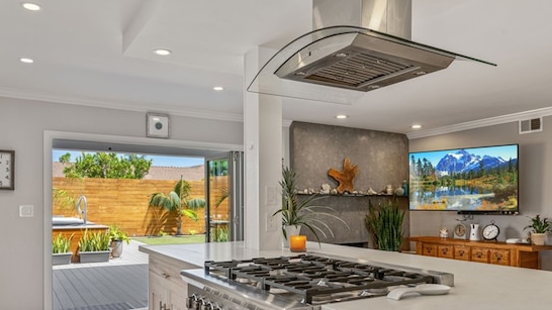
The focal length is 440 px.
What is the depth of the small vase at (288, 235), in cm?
293.5
